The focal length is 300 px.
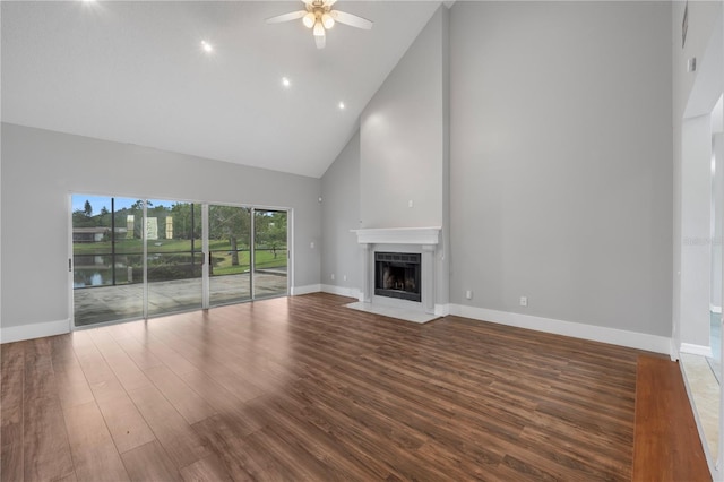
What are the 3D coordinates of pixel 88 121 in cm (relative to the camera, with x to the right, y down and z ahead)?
(-402, -176, 448)

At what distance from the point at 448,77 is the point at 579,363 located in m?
4.69

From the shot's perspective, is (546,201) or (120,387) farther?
(546,201)

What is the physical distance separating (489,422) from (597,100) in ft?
13.6

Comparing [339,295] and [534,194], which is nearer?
[534,194]

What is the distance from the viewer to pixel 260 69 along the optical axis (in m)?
4.78

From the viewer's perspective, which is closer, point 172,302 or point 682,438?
point 682,438

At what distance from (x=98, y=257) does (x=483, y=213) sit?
629 centimetres

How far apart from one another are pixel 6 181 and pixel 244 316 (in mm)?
3667

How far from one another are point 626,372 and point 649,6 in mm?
4143

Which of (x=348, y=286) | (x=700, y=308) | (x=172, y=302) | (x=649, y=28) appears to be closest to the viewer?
(x=700, y=308)

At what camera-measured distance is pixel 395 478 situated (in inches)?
67.8

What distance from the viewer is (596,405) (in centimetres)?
246

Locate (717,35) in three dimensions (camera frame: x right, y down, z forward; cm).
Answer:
(195, -113, 167)

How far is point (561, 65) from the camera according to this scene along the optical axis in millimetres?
4199

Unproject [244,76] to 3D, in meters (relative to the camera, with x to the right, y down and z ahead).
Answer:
(-1.83, -2.58, 4.77)

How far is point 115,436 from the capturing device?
2129 millimetres

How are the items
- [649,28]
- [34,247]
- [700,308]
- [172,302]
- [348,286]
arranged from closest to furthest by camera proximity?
[700,308] < [649,28] < [34,247] < [172,302] < [348,286]

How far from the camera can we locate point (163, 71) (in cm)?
422

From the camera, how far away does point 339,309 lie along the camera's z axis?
5824 mm

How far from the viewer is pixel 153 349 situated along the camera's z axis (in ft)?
12.5

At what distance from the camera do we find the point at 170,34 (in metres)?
3.86

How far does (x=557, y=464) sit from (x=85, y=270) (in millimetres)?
6391
